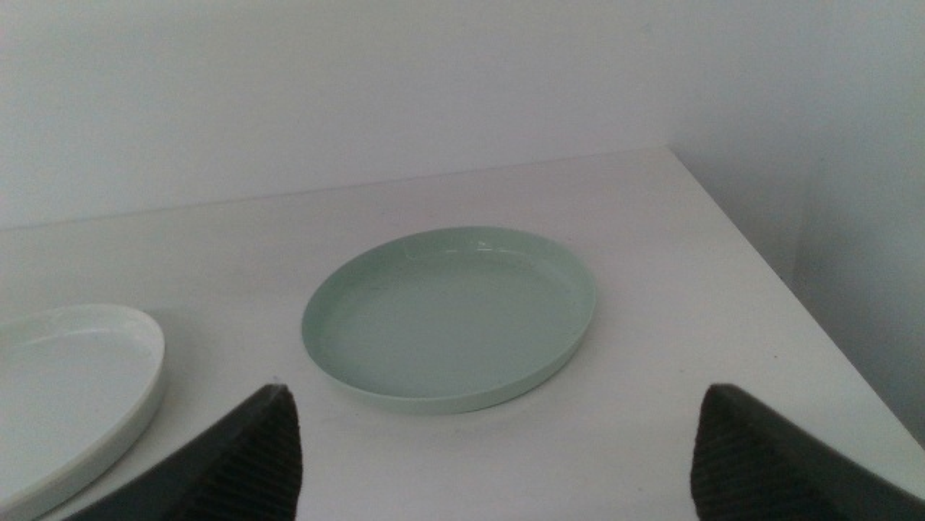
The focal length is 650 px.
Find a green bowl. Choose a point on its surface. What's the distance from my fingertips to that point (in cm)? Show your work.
Where the fingertips would meet: at (499, 433), depth ≈ 11.9 cm
Green bowl: at (451, 314), depth ≈ 43.1 cm
Ahead = object depth − fingertip depth = 43.1 − 11.9 = 31.2 cm
Right of the fingertips ≈ -1.4 cm
Down from the fingertips ≈ 0.5 cm
Straight-line distance = √(ahead² + right² + down²) = √(31.2² + (-1.4)² + 0.5²) = 31.2 cm
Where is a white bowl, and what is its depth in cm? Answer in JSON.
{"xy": [65, 384], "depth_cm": 40.4}
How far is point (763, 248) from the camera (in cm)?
71.0
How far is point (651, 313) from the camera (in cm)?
41.5
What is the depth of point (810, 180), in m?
0.652
